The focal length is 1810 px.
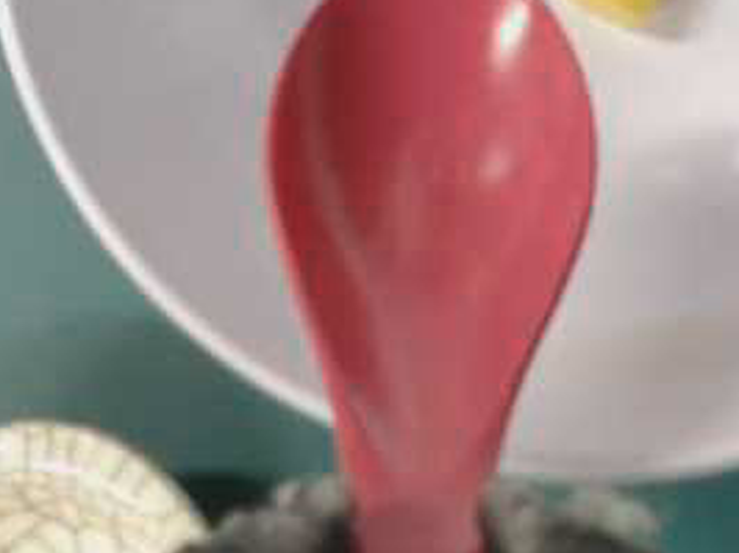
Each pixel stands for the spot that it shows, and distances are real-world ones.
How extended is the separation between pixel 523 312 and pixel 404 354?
0.044 feet

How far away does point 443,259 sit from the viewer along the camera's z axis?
0.187 metres

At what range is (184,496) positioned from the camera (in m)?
0.288

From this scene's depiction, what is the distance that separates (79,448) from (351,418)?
100 millimetres

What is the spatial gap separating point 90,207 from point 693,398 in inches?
3.09

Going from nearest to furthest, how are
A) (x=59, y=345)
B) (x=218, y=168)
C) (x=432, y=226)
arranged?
(x=432, y=226) → (x=218, y=168) → (x=59, y=345)

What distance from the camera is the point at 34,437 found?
0.872ft

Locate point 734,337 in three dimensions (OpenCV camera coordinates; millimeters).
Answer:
(48, 8, 238)

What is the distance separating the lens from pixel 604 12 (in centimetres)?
26.6

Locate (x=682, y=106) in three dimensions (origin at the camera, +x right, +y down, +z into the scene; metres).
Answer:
(0.046, -0.025, 0.268)

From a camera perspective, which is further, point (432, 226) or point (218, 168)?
point (218, 168)

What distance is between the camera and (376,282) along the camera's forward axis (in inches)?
7.30

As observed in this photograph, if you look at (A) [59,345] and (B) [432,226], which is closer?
(B) [432,226]

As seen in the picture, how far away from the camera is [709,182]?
261mm

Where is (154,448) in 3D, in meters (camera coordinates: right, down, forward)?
(-0.035, 0.028, 0.291)

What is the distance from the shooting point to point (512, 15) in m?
0.200

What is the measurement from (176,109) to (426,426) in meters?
0.088

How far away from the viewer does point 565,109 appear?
0.641ft

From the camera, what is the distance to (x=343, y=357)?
0.589 feet

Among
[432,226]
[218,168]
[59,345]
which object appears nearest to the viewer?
[432,226]

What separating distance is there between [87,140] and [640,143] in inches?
3.28
